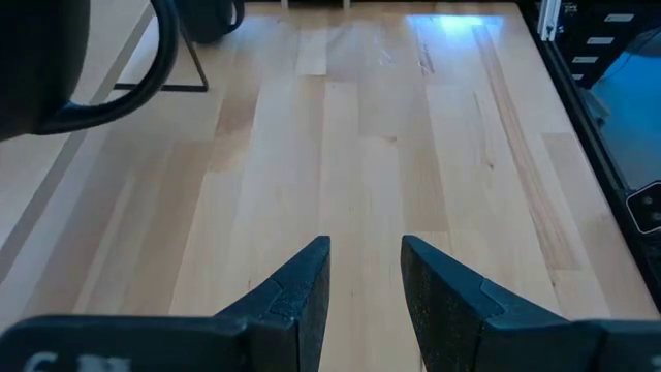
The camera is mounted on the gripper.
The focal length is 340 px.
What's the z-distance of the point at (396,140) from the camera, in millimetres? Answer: I'd say 426 millimetres.
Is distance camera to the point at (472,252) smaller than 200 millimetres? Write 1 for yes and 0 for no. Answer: 0
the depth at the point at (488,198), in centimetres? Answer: Its depth is about 38.1 centimetres.
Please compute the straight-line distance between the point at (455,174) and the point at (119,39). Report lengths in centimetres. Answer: Close to 37.3 centimetres.
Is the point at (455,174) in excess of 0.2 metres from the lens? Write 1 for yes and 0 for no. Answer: 1
